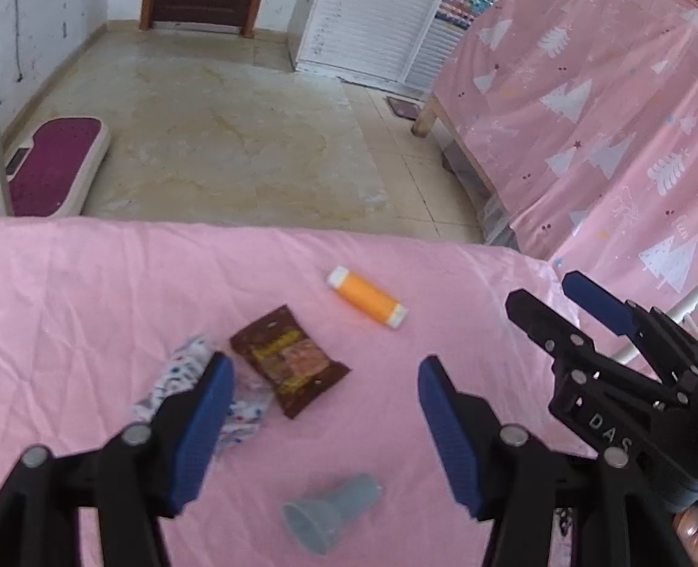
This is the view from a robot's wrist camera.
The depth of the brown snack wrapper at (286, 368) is 7.7 in.
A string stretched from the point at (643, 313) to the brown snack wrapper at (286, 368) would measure 8.4 in.
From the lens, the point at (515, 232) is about 54.5 in away.
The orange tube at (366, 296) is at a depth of 9.7 in.
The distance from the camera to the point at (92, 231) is 8.2 in.
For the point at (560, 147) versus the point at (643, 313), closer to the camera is the point at (643, 313).
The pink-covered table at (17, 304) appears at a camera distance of 6.3 in.
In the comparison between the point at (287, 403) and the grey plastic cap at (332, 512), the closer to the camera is the grey plastic cap at (332, 512).
